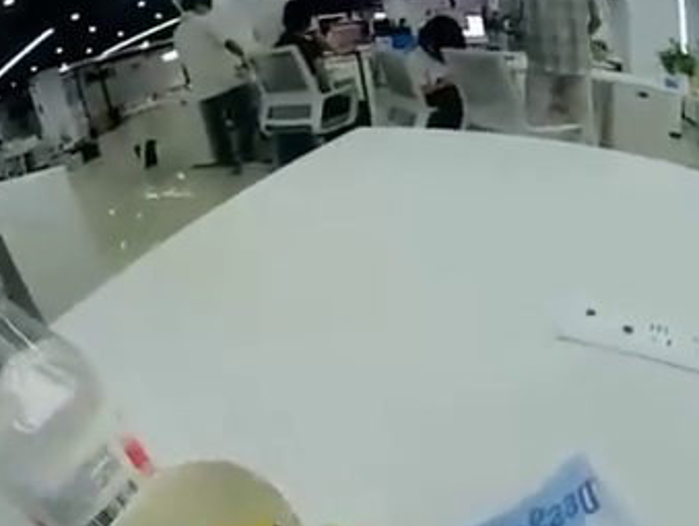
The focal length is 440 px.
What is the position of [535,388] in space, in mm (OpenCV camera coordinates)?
(116, 72, 244)

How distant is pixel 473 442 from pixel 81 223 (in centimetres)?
185.0

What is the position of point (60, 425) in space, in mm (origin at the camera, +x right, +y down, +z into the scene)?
(-86, 46, 103)

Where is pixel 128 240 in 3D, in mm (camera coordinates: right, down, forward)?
(-1517, -204, 2772)

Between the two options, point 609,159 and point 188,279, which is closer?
point 188,279

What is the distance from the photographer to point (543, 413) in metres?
0.226

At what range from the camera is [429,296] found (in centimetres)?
34.3

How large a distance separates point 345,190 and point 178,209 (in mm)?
2872

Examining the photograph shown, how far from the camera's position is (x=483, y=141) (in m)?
0.766

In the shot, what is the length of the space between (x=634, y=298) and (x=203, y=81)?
3.454m

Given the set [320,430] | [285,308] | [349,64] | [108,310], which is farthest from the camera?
[349,64]

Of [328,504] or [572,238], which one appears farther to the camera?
[572,238]

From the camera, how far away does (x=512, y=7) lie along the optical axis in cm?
207.3

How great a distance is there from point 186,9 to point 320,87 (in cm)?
146.1

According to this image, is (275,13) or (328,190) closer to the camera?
(328,190)

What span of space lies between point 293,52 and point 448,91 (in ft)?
3.056

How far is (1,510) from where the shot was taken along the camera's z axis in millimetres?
181

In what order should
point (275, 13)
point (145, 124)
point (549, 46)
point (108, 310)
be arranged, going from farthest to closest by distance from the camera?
1. point (145, 124)
2. point (275, 13)
3. point (549, 46)
4. point (108, 310)

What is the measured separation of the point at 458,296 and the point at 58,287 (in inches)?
69.56

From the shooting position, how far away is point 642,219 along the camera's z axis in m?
0.441

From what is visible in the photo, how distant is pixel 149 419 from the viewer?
252mm

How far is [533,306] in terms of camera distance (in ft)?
1.040

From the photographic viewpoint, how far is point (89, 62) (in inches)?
180.28
